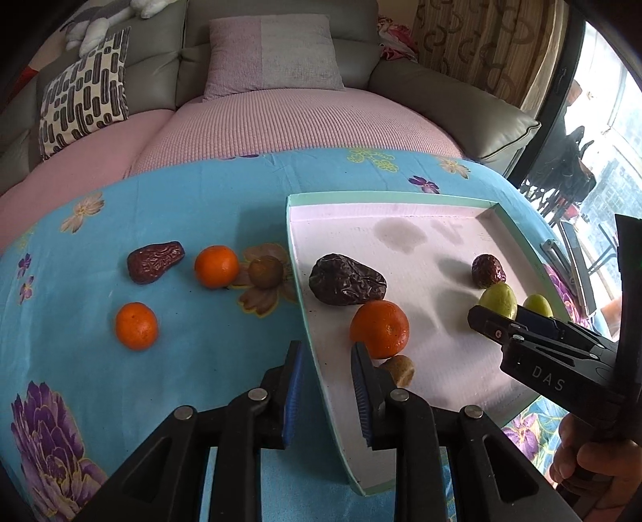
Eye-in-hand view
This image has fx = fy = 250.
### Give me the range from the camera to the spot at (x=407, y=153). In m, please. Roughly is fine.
roughly 0.37 m

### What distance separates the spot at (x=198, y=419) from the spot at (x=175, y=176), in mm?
roughly 307 mm

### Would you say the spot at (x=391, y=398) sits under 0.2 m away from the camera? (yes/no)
yes

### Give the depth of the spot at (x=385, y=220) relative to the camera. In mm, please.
roughly 250 mm

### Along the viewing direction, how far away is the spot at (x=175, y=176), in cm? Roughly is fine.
roughly 26 cm

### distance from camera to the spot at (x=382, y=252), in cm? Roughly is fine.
roughly 22 cm

